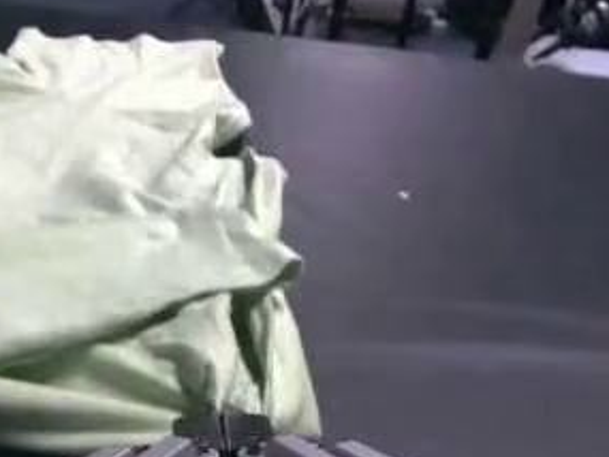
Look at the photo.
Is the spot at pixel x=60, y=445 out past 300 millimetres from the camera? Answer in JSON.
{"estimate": false}
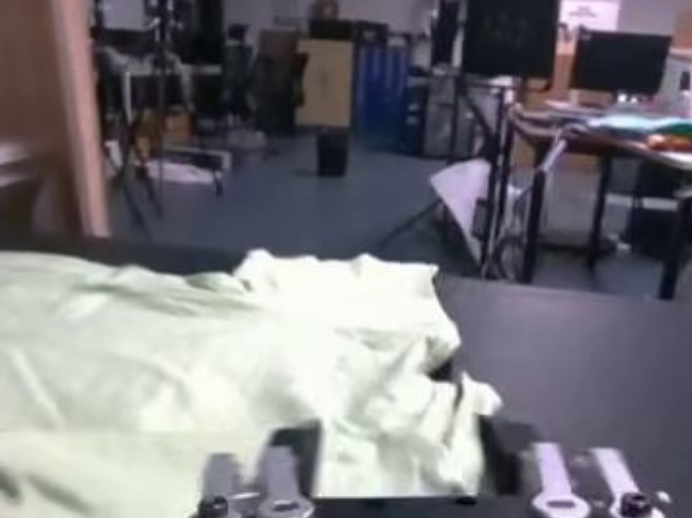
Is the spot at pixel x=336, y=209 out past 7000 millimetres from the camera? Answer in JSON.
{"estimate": false}
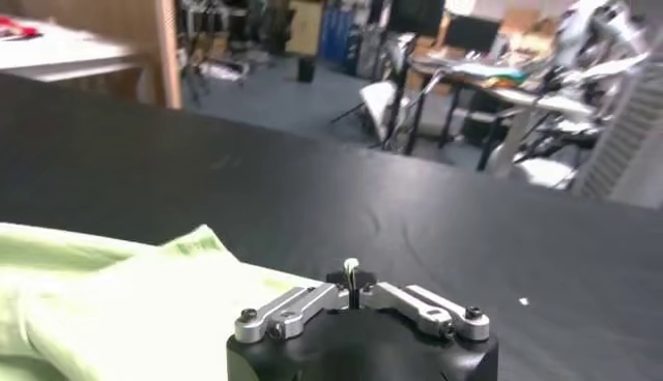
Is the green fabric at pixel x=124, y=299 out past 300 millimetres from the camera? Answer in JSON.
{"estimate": false}
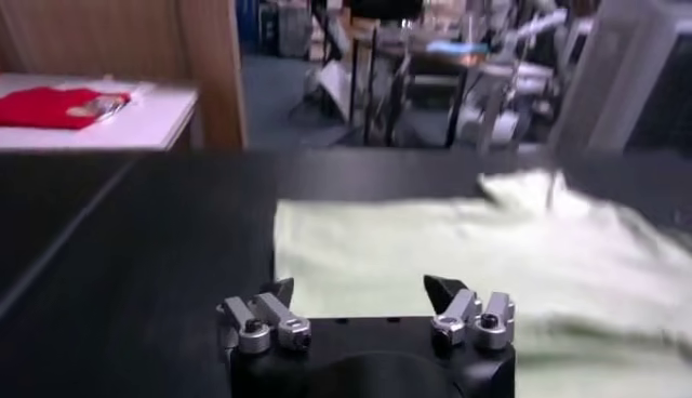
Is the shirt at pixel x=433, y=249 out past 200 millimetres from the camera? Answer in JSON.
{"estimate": true}
